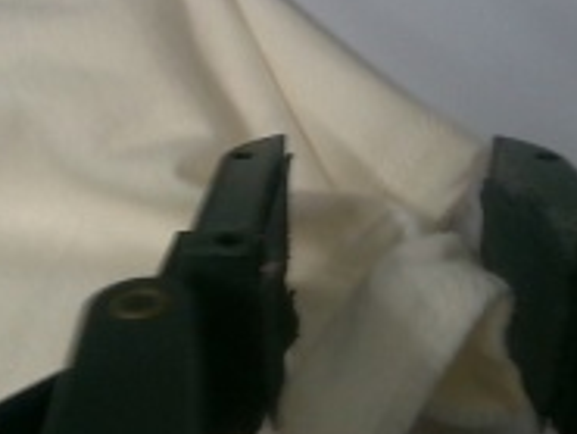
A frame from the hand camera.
Operator: How far off is pixel 35,151 from whoever took this picture? Reply in plain English.
Robot: The depth is 4.4 inches.
Operator: Give me the range from the camera to pixel 29,320. Reply in plain English.
Robot: It's 4.2 inches away.
Operator: Pixel 38,310: less than 8 inches from camera? (Y/N)
Robot: Y
Operator: Farther one, pixel 73,154 or pixel 375,432? Reply in plain English.
Robot: I'd go with pixel 73,154.
Operator: What's the depth to pixel 95,351? Reply in plain English.
Robot: That's 2.5 inches.
